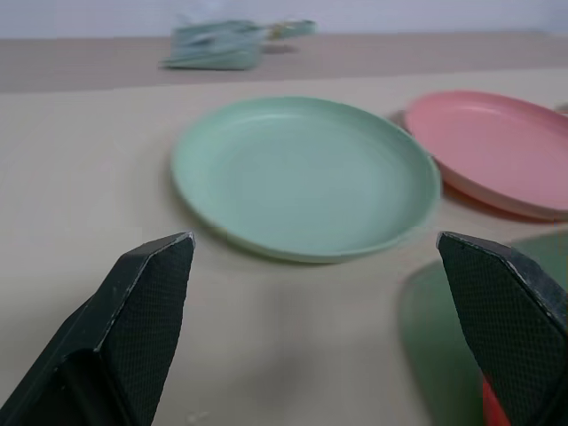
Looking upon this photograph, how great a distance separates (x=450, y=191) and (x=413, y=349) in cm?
15.1

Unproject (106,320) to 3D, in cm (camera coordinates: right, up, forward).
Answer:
(-3.1, -1.9, 6.0)

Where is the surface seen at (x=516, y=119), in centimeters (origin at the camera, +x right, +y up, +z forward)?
(24.9, 10.2, 37.0)

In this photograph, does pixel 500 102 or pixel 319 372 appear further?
pixel 500 102

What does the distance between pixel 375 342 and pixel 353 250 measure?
0.054m

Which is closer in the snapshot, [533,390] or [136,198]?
[533,390]

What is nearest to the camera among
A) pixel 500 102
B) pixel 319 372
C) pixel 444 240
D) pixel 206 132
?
pixel 444 240

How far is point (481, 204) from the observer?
0.879ft

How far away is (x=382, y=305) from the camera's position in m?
0.192

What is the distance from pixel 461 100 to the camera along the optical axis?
37.5cm

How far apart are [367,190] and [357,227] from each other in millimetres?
44

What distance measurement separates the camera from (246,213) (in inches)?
9.09

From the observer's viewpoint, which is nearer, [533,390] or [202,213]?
[533,390]

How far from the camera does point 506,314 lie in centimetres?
7.2

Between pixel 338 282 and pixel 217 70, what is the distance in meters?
0.335

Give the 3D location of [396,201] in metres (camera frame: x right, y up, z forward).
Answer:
(0.081, 0.009, 0.252)

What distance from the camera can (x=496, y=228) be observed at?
0.249 m

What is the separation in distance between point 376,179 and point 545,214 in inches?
4.81

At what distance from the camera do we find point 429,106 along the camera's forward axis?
0.355m

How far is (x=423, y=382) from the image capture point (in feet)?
0.528

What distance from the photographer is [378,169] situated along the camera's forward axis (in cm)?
28.3

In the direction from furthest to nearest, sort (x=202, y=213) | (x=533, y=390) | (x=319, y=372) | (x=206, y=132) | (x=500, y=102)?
(x=500, y=102) → (x=206, y=132) → (x=202, y=213) → (x=319, y=372) → (x=533, y=390)

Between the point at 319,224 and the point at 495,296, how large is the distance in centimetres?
15.8
